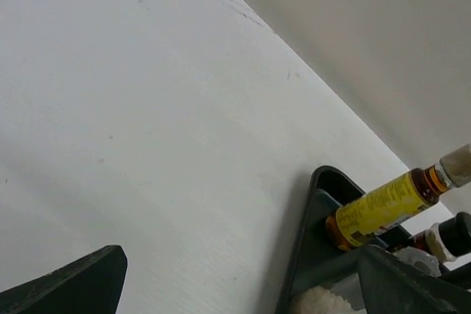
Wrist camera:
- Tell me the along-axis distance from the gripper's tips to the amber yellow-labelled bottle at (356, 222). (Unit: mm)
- Approximately 149 mm
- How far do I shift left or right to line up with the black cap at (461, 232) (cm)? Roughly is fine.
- 20 cm right
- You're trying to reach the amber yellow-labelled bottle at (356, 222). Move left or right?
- Right
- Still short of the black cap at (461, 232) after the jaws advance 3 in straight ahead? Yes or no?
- Yes
